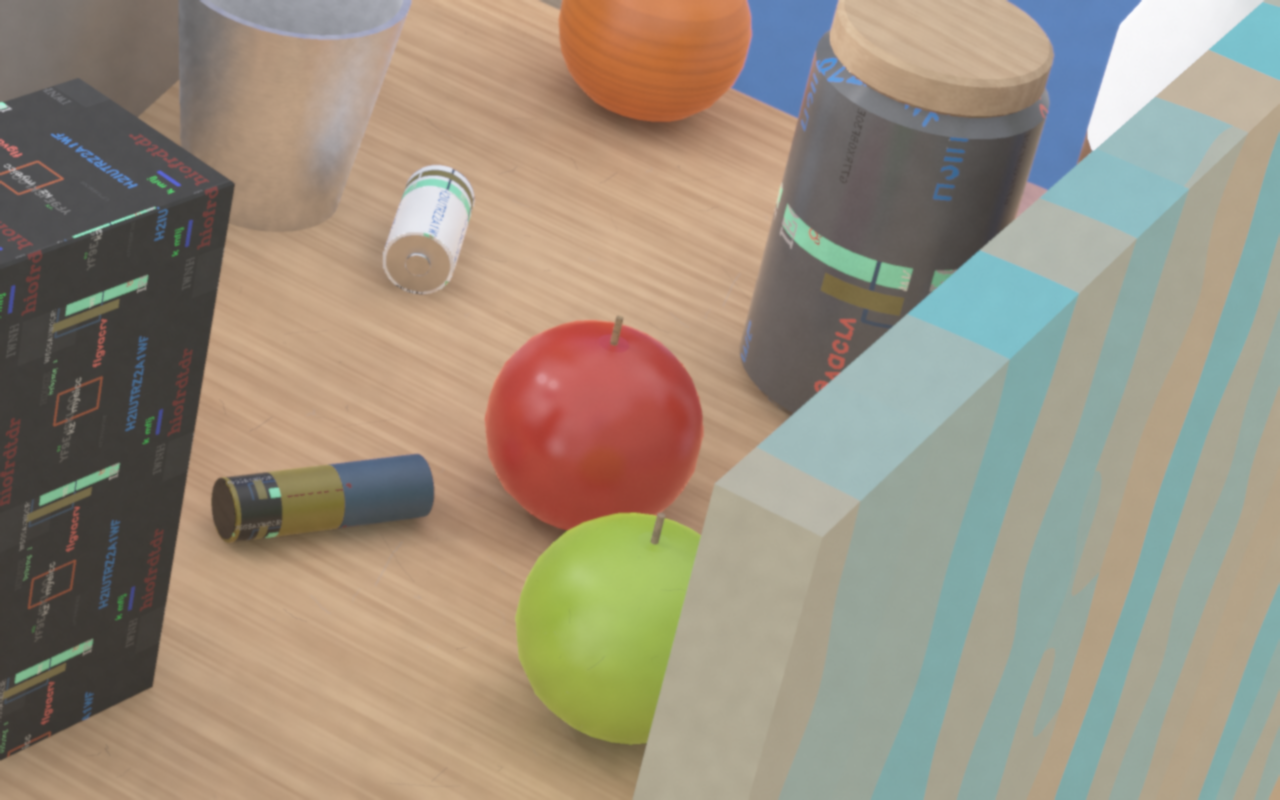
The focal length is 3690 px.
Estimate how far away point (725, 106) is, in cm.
148.7
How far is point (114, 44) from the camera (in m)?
1.33
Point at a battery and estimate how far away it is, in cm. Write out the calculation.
Location: (428, 230)
Edges: (395, 218), (462, 241)
Span in pixels = √((462 - 395)² + (241 - 218)²) = 71 px
Physical span ≈ 2.5 cm
Distance = focal length · physical span / span in pixels = 3690 · 2.5 / 71 = 129.9 cm
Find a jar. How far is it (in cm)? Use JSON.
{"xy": [892, 178], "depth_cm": 123.8}
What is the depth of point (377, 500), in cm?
118.8
